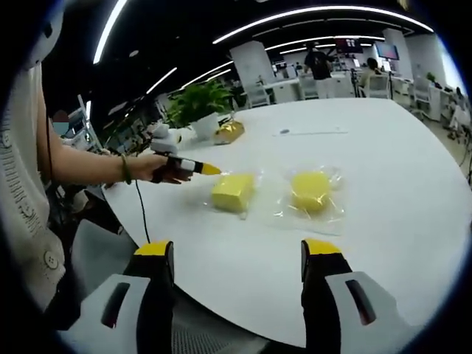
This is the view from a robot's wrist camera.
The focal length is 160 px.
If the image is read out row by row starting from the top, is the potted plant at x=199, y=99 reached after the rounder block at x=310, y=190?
no
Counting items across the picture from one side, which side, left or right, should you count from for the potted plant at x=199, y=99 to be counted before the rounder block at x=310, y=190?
left
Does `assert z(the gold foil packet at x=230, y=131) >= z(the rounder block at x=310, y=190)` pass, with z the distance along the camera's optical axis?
yes
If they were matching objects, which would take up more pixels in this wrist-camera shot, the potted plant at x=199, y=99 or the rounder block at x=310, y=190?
the rounder block
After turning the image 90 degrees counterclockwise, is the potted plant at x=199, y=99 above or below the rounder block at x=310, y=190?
below
